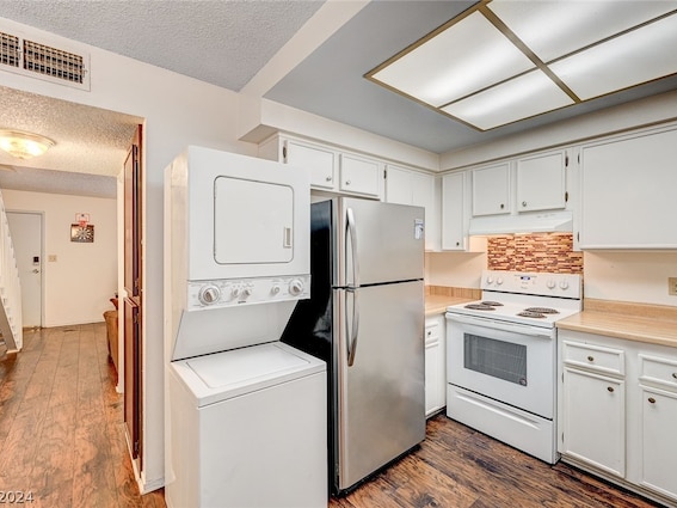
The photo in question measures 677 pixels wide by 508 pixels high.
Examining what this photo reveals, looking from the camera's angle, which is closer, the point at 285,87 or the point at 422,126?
the point at 285,87

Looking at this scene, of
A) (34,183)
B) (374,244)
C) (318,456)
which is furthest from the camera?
(34,183)

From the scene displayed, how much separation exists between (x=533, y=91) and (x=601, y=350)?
157cm

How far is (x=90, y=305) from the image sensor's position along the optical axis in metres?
6.43

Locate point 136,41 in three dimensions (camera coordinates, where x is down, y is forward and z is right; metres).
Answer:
(-1.11, 1.79, -1.05)

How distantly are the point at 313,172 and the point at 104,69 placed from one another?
1.29 metres

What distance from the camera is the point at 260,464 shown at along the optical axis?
1.48 metres

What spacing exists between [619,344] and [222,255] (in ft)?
7.37

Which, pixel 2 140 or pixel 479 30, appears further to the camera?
pixel 2 140

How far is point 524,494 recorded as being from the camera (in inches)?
76.0

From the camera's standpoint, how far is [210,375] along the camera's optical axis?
5.05ft

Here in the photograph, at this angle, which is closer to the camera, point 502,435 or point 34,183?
point 502,435

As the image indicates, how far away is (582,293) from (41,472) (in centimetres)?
393

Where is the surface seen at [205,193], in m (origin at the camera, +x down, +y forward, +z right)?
(-0.26, 1.48, -0.57)

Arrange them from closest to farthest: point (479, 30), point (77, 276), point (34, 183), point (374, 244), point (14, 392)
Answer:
point (479, 30), point (374, 244), point (14, 392), point (34, 183), point (77, 276)

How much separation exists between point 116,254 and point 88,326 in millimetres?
1429

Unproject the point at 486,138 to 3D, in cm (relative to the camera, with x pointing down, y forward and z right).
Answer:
(-96, 282, 123)

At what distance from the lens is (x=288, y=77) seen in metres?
1.86

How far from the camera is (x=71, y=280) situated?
6.22 metres

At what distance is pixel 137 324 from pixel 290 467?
4.33 feet

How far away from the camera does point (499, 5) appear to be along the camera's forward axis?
4.13ft

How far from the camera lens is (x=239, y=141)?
2401 millimetres

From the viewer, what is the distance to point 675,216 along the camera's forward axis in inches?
79.6
